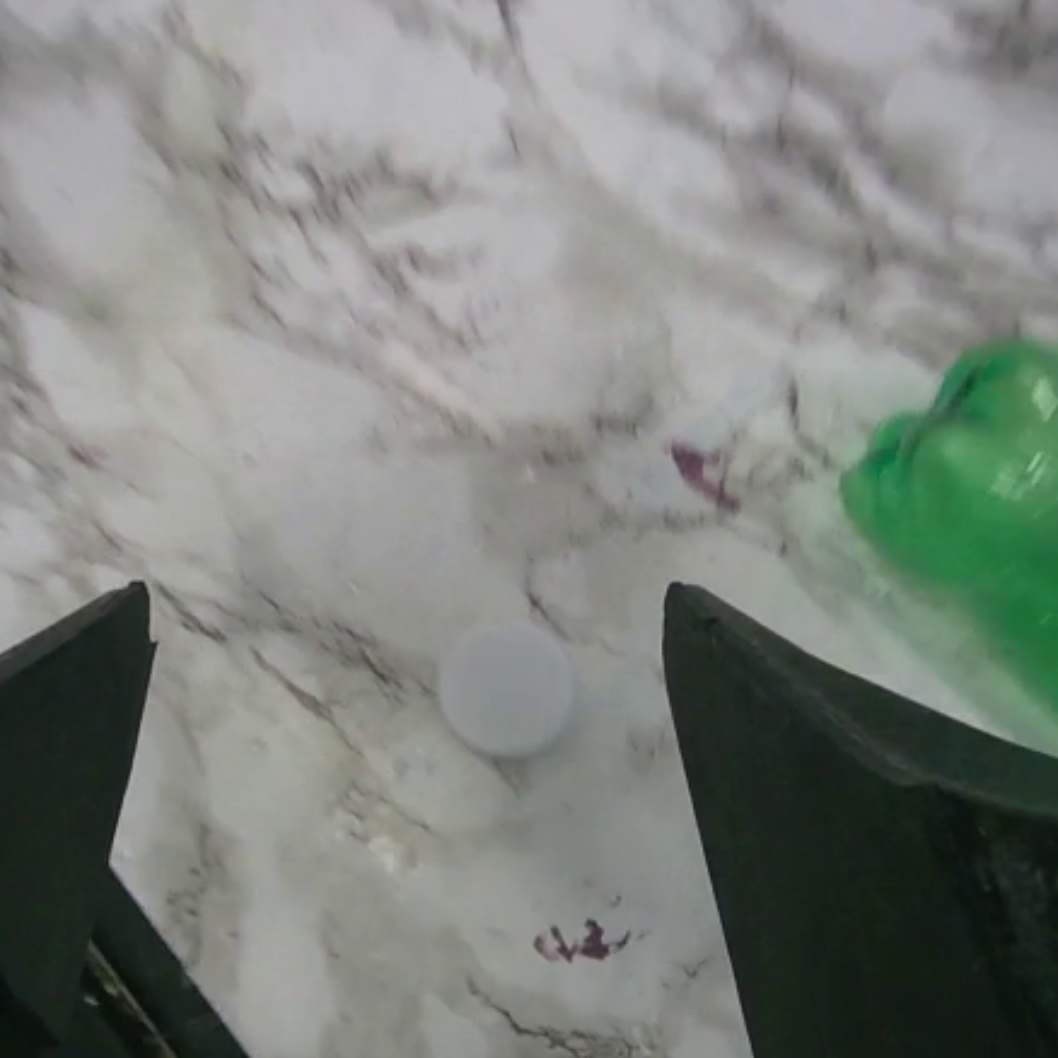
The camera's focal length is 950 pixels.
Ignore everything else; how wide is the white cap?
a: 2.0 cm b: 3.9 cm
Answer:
b
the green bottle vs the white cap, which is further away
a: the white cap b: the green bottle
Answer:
a
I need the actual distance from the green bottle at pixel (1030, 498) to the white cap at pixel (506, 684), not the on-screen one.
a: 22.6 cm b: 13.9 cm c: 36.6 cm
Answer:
b
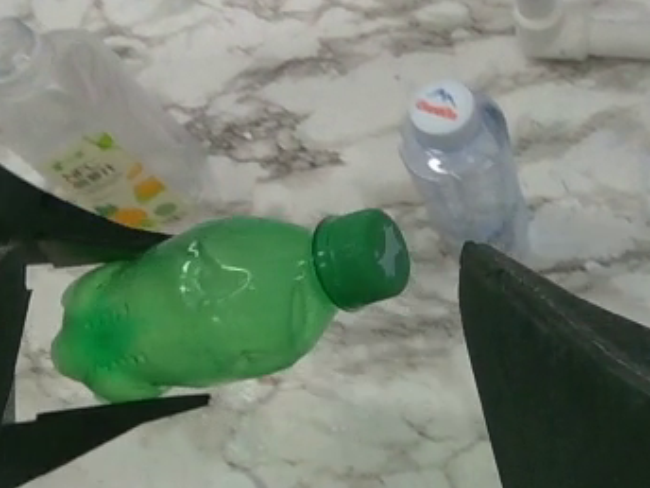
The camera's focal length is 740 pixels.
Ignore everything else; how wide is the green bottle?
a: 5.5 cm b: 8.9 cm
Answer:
a
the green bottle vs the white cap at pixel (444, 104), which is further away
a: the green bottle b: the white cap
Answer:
b
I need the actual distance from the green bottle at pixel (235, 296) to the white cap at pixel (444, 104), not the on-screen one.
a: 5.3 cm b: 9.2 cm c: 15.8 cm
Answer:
c
